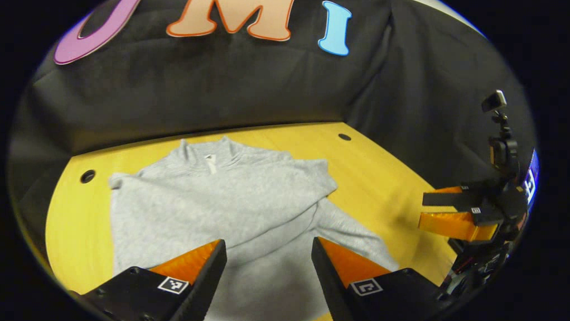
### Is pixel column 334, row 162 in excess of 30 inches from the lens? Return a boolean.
False

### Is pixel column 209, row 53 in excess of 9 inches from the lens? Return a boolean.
True

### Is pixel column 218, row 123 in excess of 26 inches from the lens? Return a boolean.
False

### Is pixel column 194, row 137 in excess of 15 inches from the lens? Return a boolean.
True

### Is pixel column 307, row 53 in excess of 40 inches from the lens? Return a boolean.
False

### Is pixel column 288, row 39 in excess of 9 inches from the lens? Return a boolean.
True

